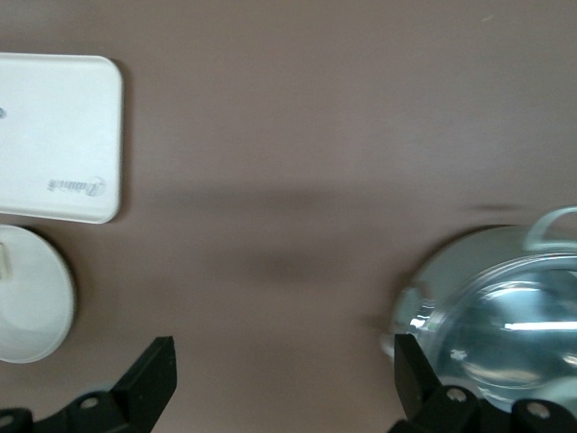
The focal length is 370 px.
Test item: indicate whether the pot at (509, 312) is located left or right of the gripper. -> Right for the pot at (509, 312).
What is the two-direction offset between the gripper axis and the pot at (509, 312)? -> It's 22.5 cm right and 8.0 cm down.
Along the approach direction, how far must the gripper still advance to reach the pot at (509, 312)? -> Looks like 21.9 cm.
